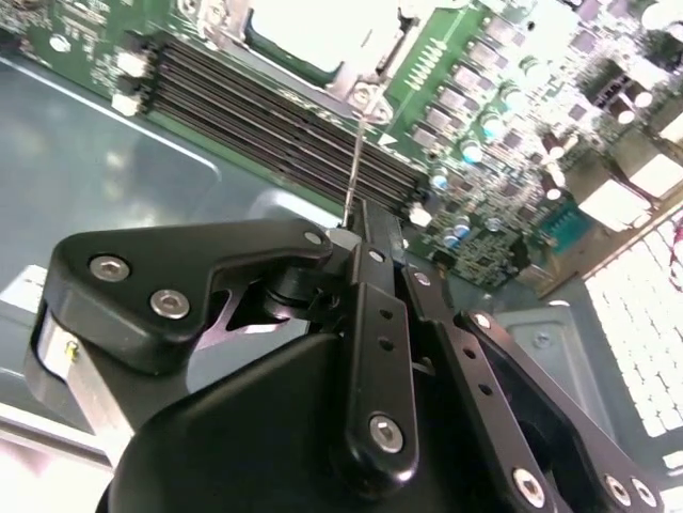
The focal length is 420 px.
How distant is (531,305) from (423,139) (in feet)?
0.34

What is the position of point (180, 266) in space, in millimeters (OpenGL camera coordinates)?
(-31, -3, -83)

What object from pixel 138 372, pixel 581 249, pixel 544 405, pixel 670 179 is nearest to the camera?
pixel 138 372

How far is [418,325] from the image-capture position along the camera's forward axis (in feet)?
0.35

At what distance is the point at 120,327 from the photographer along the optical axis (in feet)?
0.22

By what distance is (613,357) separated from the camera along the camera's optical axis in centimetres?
16.6

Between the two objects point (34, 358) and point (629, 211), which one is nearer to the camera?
point (34, 358)

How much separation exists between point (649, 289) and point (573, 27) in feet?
0.35

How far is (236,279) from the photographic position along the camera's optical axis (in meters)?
0.10

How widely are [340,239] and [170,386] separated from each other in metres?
0.07

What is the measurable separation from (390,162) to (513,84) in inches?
2.51

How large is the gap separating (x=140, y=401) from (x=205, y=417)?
1.4cm

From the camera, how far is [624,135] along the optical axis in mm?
186

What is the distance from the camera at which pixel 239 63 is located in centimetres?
19.0

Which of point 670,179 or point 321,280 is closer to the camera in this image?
point 321,280

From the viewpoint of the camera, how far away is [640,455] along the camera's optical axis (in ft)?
0.47

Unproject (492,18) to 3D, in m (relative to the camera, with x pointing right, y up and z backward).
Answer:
(0.059, 0.091, -0.162)

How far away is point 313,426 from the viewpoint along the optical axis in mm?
69

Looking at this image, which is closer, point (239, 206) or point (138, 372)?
point (138, 372)

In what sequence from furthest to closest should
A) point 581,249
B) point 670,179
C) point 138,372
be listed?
point 581,249 → point 670,179 → point 138,372

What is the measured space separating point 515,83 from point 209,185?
0.487 feet

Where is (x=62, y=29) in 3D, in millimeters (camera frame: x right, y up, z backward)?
(-128, 103, -193)

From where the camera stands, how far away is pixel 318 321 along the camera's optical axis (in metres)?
0.11
